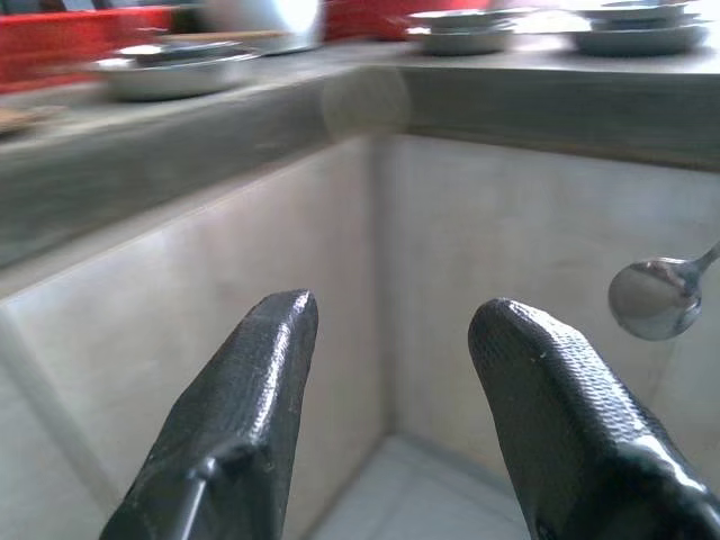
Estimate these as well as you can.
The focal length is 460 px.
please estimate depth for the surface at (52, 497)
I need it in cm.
I'd say 41.3 cm.
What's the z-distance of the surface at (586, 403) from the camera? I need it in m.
0.062 m.
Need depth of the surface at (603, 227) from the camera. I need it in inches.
It's 20.9 in away.
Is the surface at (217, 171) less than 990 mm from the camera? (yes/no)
Yes
